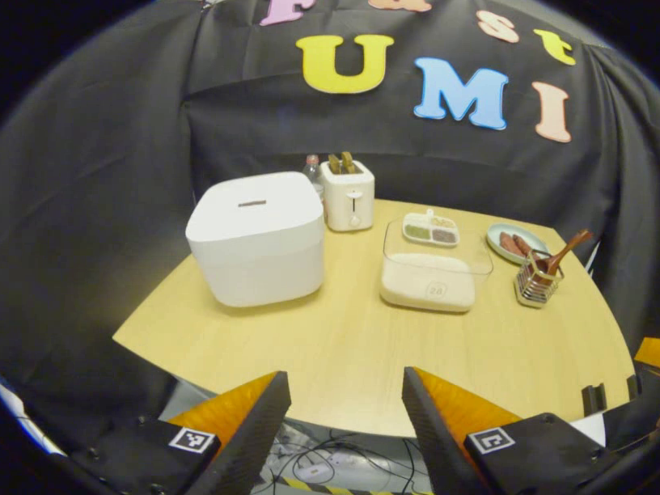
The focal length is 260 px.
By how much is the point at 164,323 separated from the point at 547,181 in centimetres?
122.4

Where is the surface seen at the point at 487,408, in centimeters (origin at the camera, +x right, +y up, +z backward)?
(7.1, -8.2, -7.9)

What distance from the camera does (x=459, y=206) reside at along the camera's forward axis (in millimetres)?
851

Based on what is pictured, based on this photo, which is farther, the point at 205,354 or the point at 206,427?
the point at 205,354

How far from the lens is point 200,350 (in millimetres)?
406

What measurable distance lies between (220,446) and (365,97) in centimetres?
101.0

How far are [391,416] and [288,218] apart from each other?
1.214ft

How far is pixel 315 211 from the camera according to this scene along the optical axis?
41.5 cm

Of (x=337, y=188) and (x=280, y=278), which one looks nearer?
(x=280, y=278)

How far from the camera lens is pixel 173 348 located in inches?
15.99

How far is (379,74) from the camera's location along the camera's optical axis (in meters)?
0.719

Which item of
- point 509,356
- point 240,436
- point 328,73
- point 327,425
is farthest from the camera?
point 328,73

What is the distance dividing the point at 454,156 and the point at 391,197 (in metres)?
0.306

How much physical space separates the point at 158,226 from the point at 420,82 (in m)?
1.187

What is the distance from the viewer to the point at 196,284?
579 mm

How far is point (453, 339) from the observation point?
39.3 centimetres

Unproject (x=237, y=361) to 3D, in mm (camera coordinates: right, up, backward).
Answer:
(-165, -220, -386)

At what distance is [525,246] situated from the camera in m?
0.577

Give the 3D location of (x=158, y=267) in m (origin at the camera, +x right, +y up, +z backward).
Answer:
(-0.746, -0.080, -0.941)

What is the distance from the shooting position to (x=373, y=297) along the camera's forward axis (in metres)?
0.512

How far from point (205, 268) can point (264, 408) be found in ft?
1.144

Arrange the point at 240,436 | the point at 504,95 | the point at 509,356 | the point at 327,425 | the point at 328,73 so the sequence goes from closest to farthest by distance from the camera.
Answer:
the point at 240,436, the point at 327,425, the point at 509,356, the point at 504,95, the point at 328,73

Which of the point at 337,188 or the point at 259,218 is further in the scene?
the point at 337,188
